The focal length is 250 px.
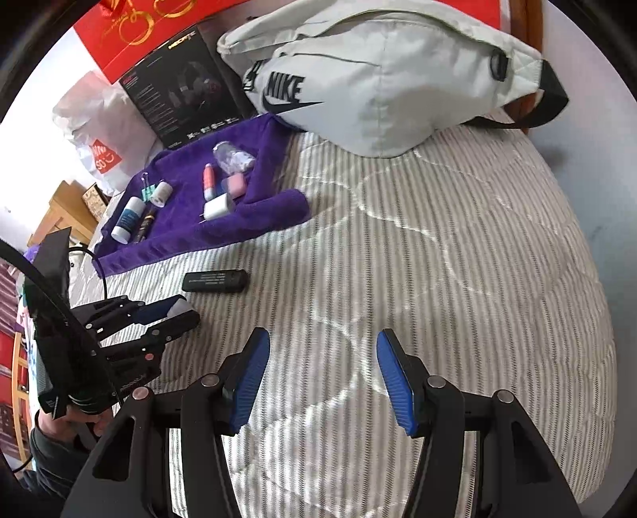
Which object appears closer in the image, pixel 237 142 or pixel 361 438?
pixel 361 438

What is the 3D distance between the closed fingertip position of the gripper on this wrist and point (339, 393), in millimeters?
60

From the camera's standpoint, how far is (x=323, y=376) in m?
0.168

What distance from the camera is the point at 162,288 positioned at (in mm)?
247

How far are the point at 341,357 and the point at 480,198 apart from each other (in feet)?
0.665

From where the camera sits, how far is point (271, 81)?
0.253m

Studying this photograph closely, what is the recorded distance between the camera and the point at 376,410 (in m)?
0.148

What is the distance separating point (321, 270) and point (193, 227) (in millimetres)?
137

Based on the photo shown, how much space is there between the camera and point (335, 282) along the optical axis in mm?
200

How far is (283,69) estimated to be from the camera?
227mm

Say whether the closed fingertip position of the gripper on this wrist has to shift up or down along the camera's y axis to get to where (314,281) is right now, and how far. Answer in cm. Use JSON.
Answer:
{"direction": "up", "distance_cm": 2.8}

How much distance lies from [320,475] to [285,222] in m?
0.217

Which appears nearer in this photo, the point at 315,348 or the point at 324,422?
the point at 324,422

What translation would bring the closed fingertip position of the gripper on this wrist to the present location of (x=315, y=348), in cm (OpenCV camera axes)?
(-0.8, 2.1, 4.9)

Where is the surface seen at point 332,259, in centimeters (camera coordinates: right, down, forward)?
(0.7, -1.0, 21.0)

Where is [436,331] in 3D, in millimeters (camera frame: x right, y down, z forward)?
(82, 44, 163)

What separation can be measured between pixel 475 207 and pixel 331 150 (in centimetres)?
18.4

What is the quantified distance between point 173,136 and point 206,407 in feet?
1.785

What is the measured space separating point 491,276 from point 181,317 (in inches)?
10.61

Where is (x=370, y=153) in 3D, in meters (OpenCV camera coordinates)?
(0.053, -0.133, 0.252)

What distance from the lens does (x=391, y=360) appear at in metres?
0.095

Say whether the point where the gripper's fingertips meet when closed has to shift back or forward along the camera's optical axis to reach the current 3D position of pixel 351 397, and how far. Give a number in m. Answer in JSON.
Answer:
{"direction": "forward", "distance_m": 0.027}

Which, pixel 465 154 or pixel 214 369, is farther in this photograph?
pixel 465 154

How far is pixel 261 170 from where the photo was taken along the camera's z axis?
236 millimetres

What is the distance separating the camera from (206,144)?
329mm

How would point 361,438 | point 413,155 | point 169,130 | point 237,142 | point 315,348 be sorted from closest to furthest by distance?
point 361,438 < point 315,348 < point 413,155 < point 237,142 < point 169,130

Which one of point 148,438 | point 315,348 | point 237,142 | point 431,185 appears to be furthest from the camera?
point 237,142
